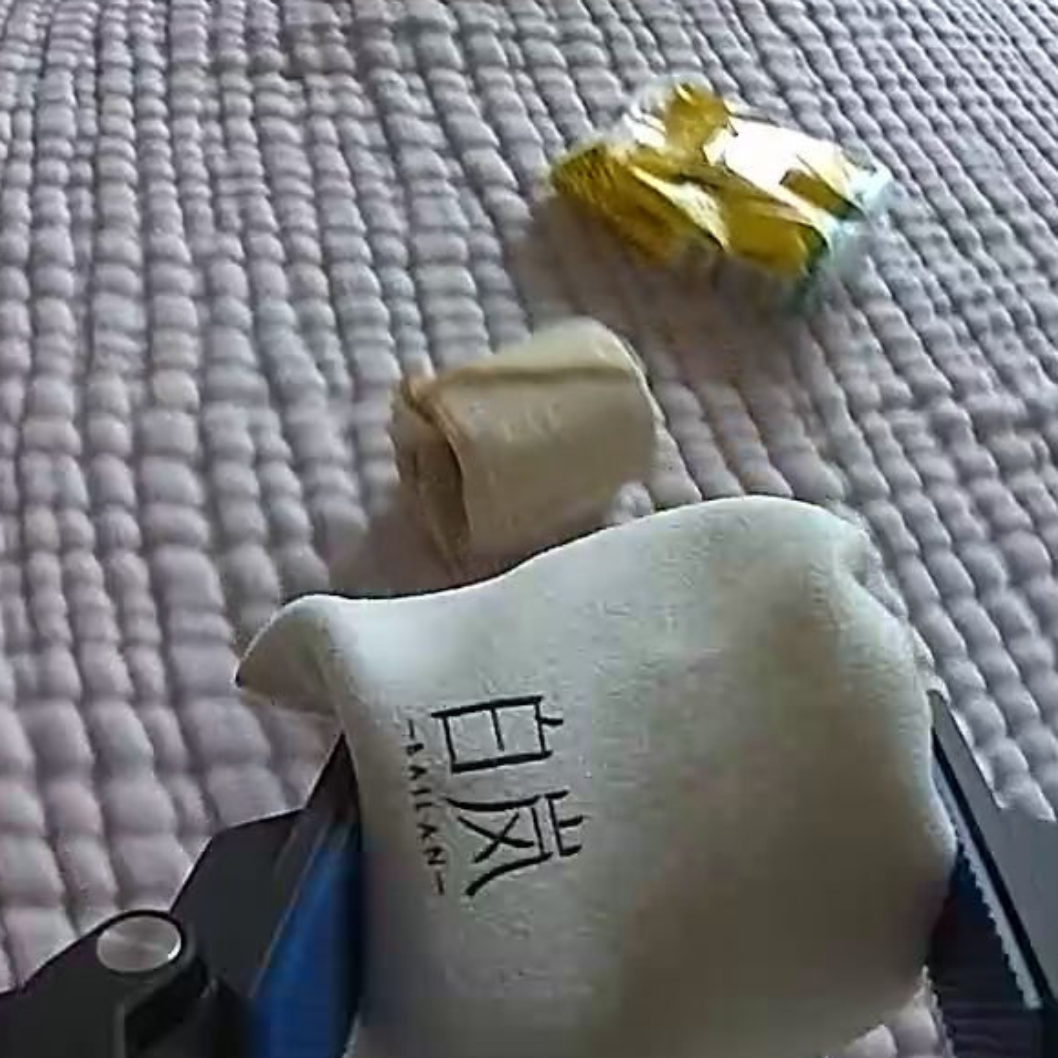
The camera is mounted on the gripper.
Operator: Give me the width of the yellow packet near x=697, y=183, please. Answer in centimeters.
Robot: ~6.8 centimeters
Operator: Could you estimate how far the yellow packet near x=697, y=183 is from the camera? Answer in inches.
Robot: ~10.4 inches
